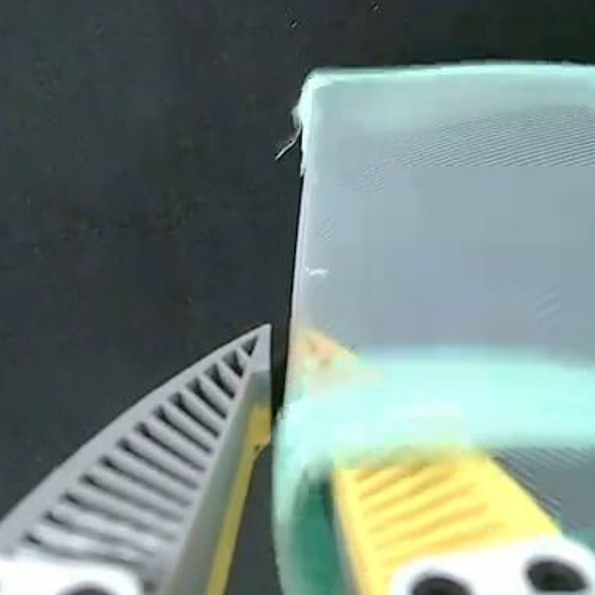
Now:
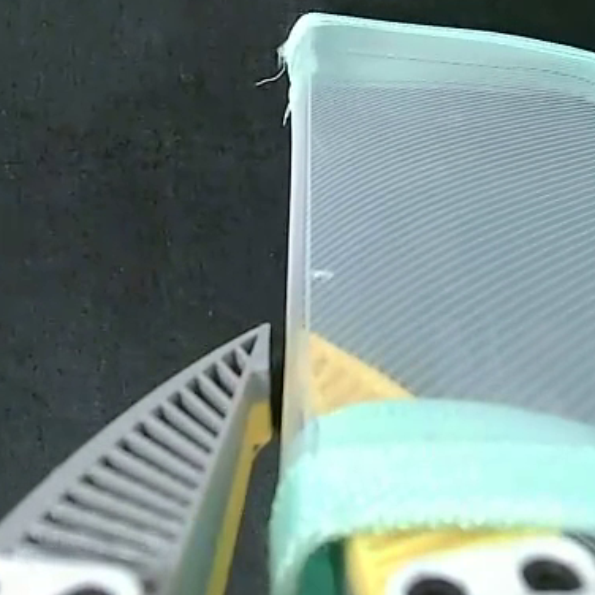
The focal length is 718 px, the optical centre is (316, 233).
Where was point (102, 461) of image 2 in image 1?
on the gripper
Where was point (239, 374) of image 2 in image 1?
on the gripper
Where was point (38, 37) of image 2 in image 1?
[50, 130]
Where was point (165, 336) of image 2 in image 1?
hidden
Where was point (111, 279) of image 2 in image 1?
[140, 342]
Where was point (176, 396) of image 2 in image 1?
on the gripper
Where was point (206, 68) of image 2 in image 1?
[202, 134]
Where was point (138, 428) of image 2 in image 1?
on the gripper
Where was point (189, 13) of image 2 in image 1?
[180, 87]
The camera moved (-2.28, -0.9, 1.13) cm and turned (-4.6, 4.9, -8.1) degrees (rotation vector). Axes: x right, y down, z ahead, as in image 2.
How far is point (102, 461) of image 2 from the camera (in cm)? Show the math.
Match in image 1: it moves with the camera, so can't triangulate
Depth by eye ≈ 9.6 cm
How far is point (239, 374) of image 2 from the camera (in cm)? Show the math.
Match in image 1: it moves with the camera, so can't triangulate
Depth by eye ≈ 12.2 cm
